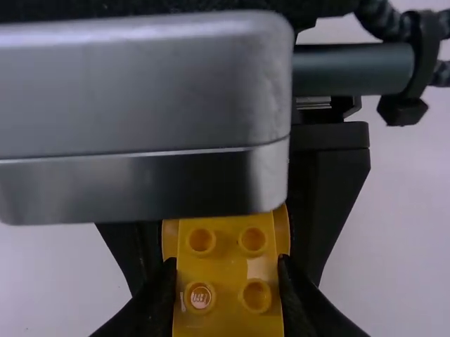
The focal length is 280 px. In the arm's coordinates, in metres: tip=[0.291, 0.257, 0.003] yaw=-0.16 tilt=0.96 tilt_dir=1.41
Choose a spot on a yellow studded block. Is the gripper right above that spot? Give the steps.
Yellow studded block: pixel (229, 273)
Going straight down, the gripper lands at: (227, 272)
Offset right in the picture ≈ 0.000 m
Offset up in the picture ≈ -0.002 m
Picture right, in the arm's axes = (cos(yaw), sin(yaw)) = (cos(-0.16), sin(-0.16)) = (0.987, -0.159)
Picture up, in the arm's axes = (-sin(yaw), cos(yaw)) = (0.159, 0.987)
Move = offset right × picture right + offset up × picture up = 0.000 × (0.987, -0.159) + (-0.002) × (0.159, 0.987) = (0.000, -0.002) m
New position = tip + move = (0.291, 0.257) + (0.000, -0.002) = (0.291, 0.255) m
Distance to move = √(0.000² + (-0.002)²) = 0.002 m
Lined up (within 0.02 m)? 0.002 < 0.02, so yes
